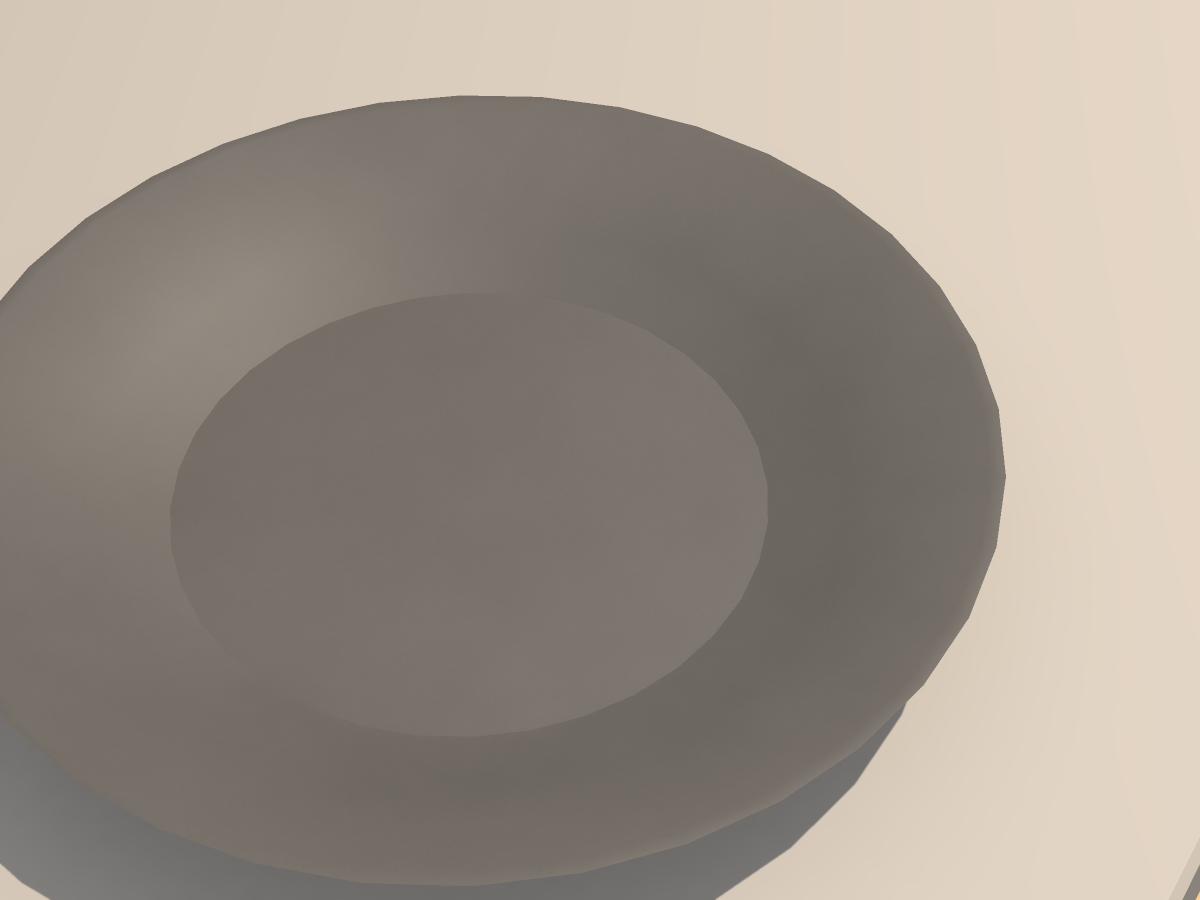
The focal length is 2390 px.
i need the depth for the spot at pixel column 663, row 667
Roughly is fine.

~47 cm.

i need the depth for the spot at pixel column 1015, row 278
Roughly is fine.

~55 cm.

i need the depth for the plate at column 479, row 490
Roughly is fine.

~50 cm.

i need the depth for the spot at pixel column 527, row 147
Roughly is fine.

~56 cm.

i need the depth for the spot at pixel column 446, row 555
Roughly is fine.

~49 cm.

